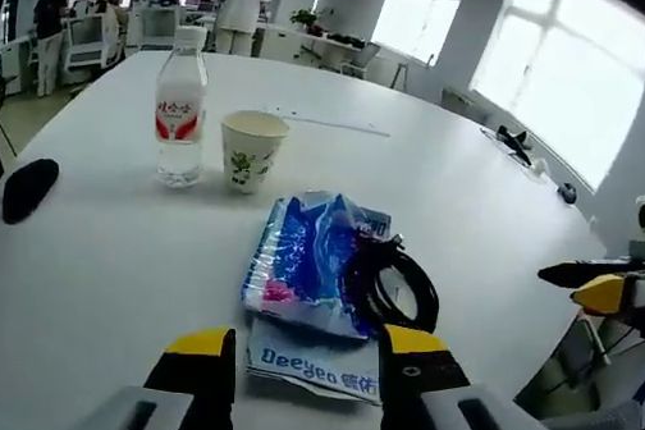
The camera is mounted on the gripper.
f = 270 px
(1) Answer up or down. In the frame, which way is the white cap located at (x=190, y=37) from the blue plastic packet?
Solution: up
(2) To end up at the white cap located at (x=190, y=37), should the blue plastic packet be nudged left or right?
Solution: left
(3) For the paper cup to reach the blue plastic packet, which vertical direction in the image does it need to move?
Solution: down
